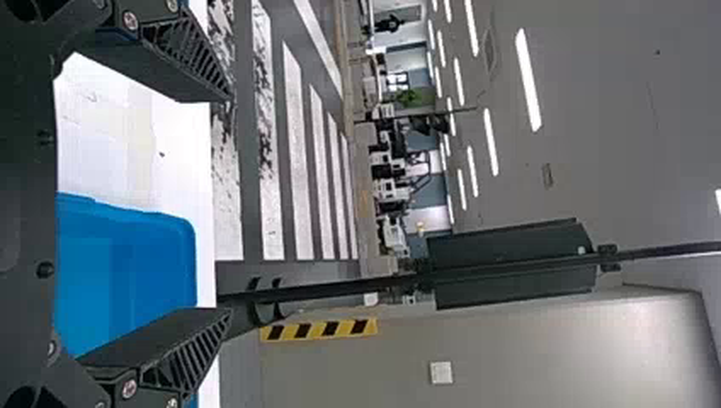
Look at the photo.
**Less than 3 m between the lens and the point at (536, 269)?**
Yes

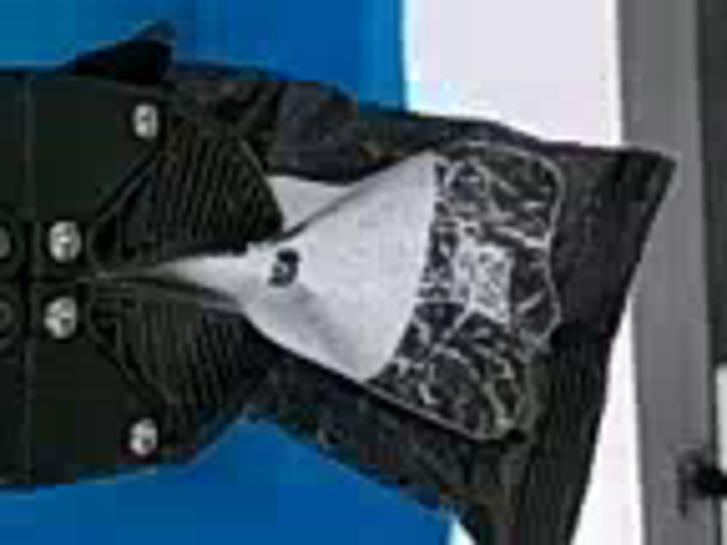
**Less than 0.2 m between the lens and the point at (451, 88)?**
No

